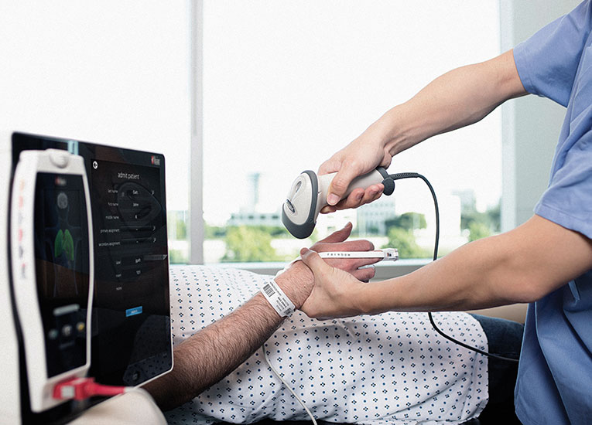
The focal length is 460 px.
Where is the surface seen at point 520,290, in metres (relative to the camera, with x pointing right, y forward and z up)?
(0.32, 0.64, -0.11)

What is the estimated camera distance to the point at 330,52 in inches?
91.7

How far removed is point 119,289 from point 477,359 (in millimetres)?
959

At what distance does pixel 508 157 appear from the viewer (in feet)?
8.00

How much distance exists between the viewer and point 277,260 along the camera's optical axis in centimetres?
244

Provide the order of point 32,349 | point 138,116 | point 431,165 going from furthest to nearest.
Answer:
point 431,165 → point 138,116 → point 32,349

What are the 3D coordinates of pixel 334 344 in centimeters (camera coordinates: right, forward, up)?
(10, 113, -32)

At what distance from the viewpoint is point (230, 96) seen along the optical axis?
7.37 feet

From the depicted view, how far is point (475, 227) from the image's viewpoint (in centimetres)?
259

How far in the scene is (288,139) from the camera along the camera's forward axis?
2.32m

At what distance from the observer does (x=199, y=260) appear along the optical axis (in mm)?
2178

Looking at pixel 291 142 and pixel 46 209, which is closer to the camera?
pixel 46 209

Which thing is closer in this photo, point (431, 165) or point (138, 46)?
point (138, 46)

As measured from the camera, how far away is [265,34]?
2273 millimetres

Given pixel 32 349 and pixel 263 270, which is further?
pixel 263 270

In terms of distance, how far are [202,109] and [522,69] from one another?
5.06 ft

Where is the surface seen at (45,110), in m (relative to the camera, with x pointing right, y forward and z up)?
(-1.05, 1.92, 0.43)

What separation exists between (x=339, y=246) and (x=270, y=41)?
4.94 ft

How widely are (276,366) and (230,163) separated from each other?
137cm

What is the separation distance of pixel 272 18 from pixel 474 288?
1.96m

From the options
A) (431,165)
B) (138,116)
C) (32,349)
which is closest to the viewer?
(32,349)

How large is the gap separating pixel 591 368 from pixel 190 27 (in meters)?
2.04

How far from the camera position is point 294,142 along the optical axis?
2.32 meters
